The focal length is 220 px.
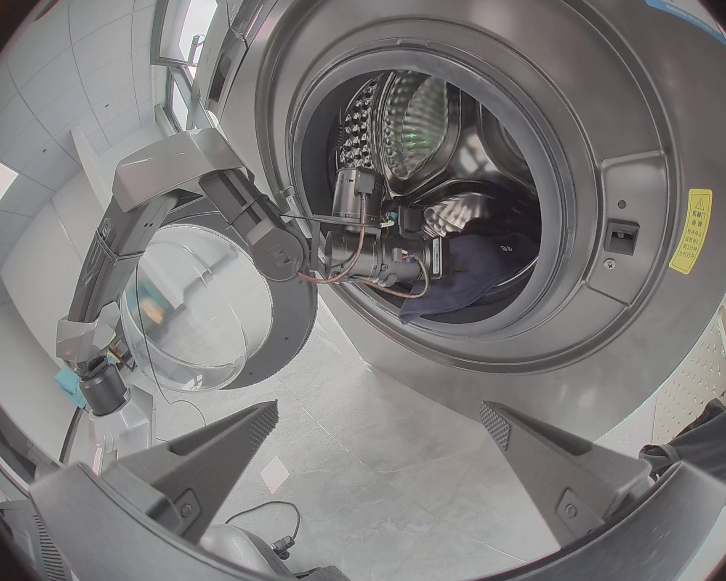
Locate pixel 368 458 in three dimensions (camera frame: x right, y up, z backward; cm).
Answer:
(0.9, -40.3, -44.2)

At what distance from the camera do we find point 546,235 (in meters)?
0.118

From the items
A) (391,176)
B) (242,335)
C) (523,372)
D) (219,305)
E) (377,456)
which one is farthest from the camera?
(391,176)

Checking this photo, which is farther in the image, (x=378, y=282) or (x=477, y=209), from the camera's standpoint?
(x=477, y=209)

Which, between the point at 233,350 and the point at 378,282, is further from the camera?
the point at 233,350

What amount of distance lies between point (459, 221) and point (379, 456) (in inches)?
22.93

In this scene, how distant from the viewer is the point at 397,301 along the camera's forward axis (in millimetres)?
339

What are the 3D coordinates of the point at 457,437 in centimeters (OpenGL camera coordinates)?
(20.7, -32.8, -40.3)

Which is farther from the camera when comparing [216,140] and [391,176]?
[391,176]

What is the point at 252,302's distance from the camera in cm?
35.6

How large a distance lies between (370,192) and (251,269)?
0.763 feet

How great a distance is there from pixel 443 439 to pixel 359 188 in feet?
1.698

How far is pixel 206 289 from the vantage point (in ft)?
1.033

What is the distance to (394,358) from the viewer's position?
18.18 inches

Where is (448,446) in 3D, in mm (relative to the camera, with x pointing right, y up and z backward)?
(184, -345, -396)

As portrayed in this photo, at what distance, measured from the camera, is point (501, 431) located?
7.2 cm

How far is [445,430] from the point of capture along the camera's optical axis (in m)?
0.426

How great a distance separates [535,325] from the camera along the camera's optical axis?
168mm

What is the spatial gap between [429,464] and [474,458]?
97 millimetres

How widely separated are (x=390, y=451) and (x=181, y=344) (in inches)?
20.12

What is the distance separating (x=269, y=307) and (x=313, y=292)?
0.086 meters

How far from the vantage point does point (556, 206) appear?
4.00 inches

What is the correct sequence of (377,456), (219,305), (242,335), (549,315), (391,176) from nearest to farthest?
(549,315), (219,305), (242,335), (377,456), (391,176)
